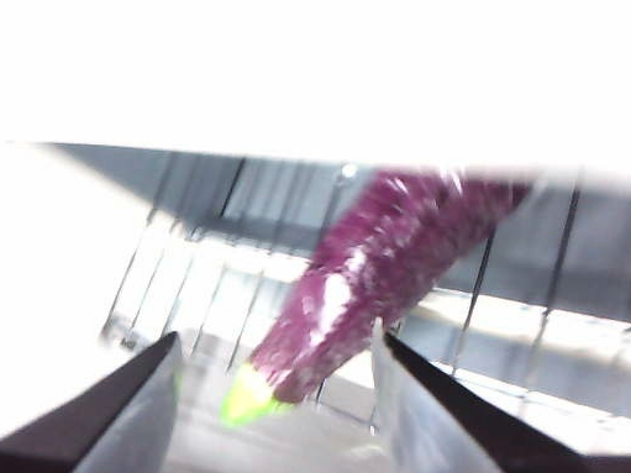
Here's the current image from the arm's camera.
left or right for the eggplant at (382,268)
right
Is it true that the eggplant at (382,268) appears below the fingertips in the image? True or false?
False.
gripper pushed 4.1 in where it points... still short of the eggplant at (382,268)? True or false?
False.
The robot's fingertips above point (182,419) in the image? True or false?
True.
